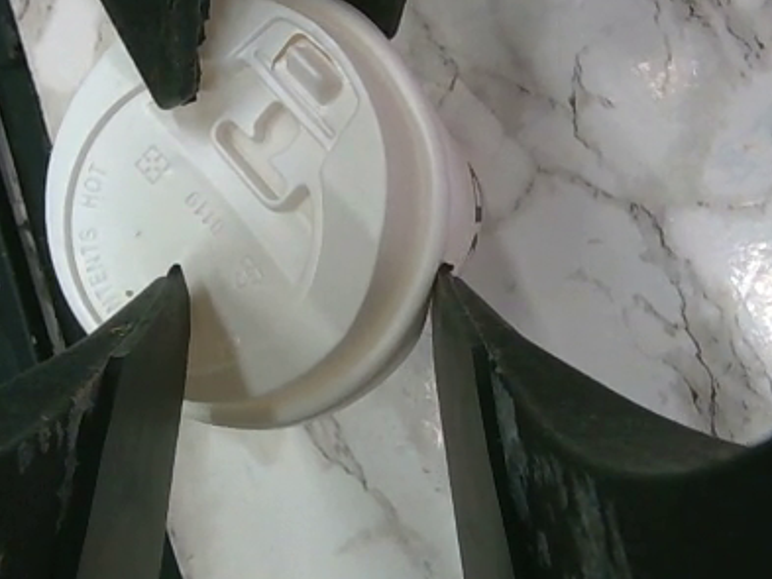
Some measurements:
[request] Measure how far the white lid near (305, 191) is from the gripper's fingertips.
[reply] roughly 2.3 cm
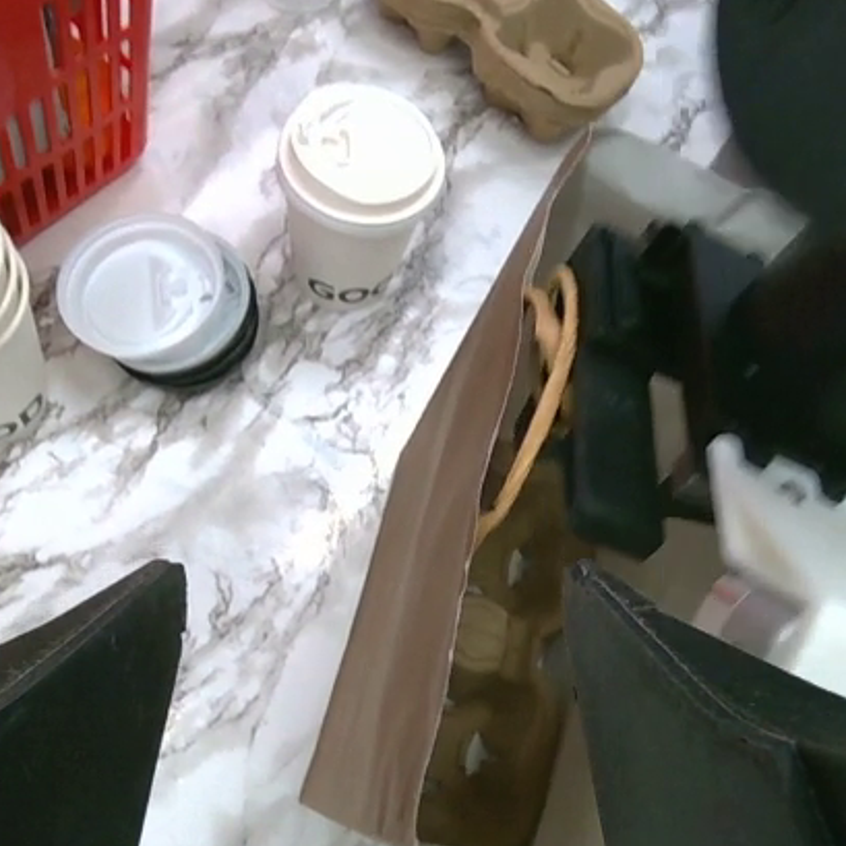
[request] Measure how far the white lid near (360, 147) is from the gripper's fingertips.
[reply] roughly 33.0 cm
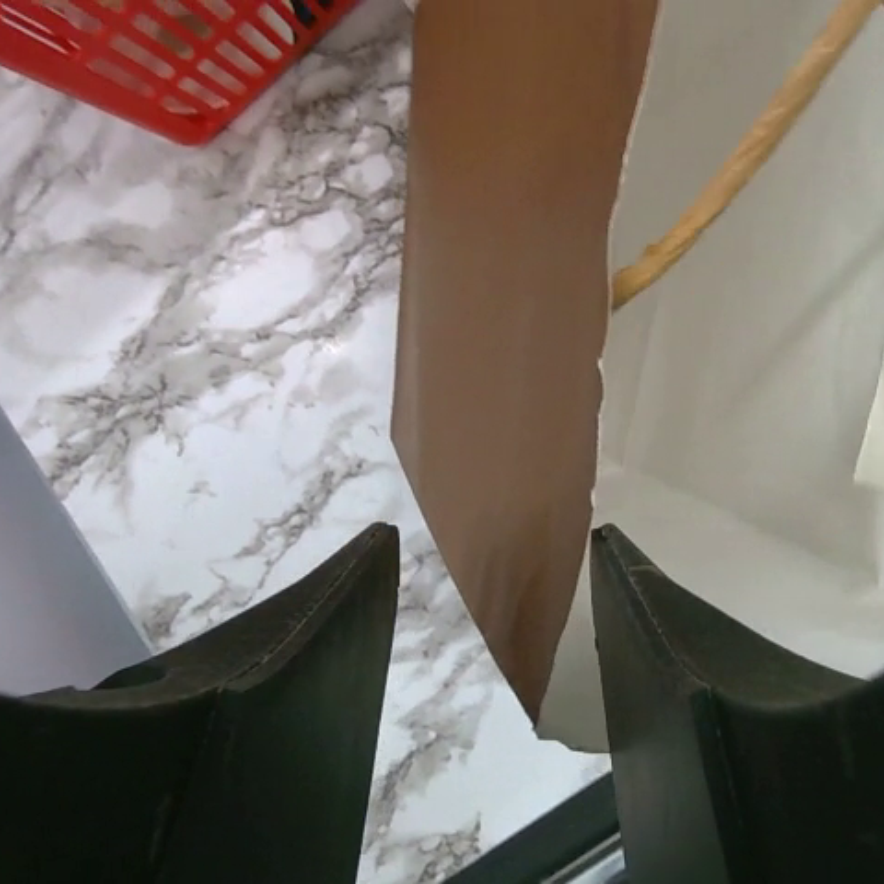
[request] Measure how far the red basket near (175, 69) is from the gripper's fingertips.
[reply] roughly 36.1 cm
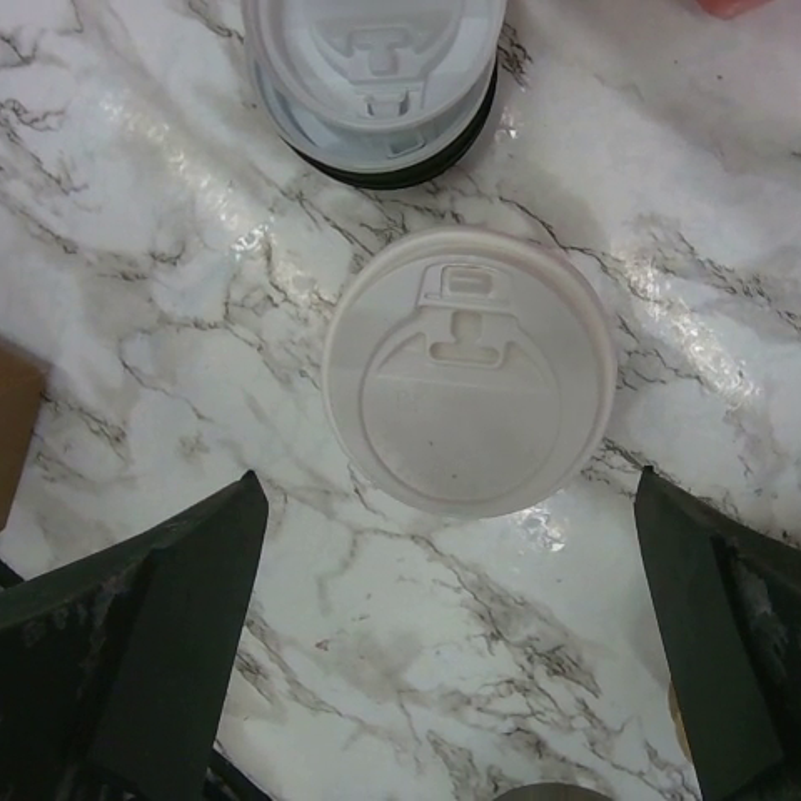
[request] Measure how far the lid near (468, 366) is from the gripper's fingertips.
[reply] roughly 4.9 cm
